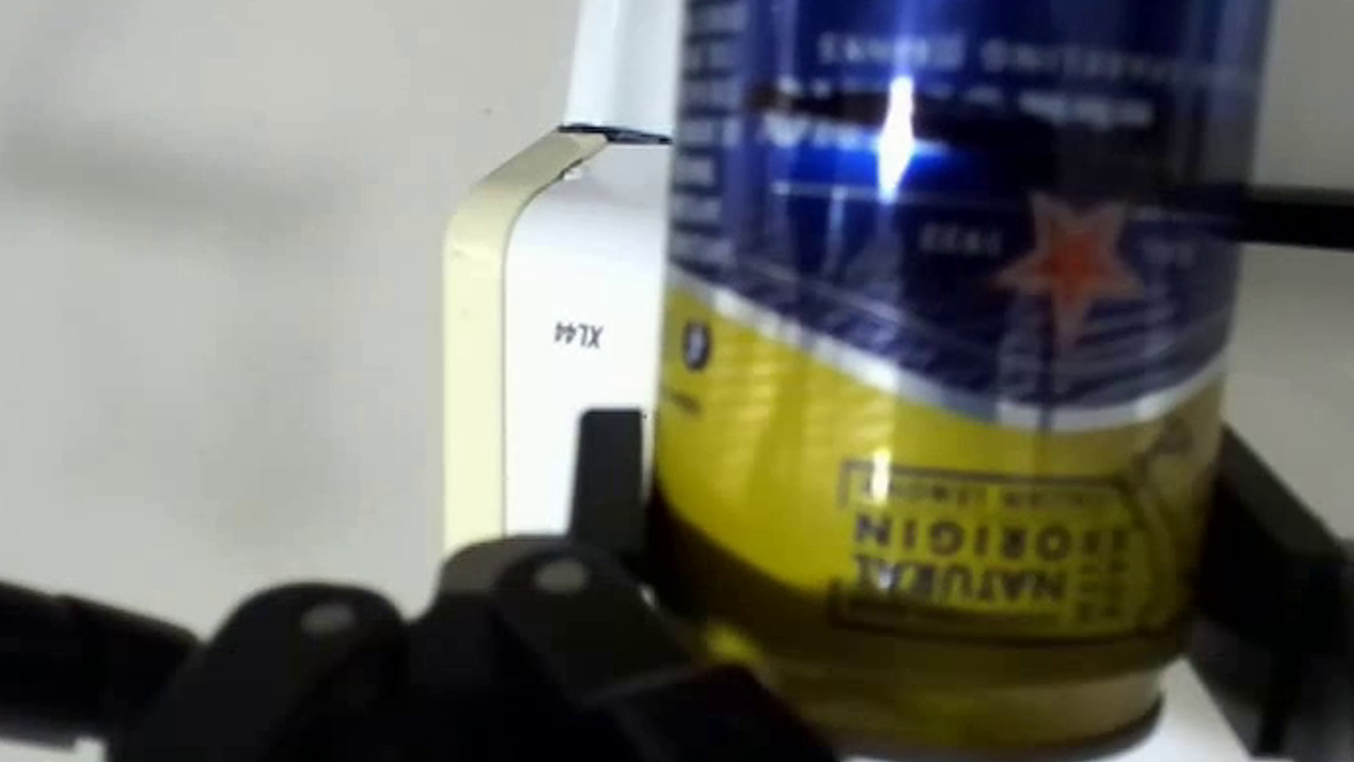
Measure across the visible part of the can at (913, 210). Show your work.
Actual size ≈ 5.2 cm
Opposite edges: (670, 194), (1231, 231)
Apparent size = √((1231 − 670)² + (231 − 194)²) = 562 px
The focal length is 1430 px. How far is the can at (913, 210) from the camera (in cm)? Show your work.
Depth = focal length × actual size / apparent size = 1430 × 5.2 / 562 = 13.2 cm
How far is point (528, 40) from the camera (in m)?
0.63
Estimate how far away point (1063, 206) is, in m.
0.13
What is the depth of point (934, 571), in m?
0.13
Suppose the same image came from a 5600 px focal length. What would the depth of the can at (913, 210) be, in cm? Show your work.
Depth = focal length × actual size / apparent size = 5600 × 5.2 / 562 = 51.8 cm
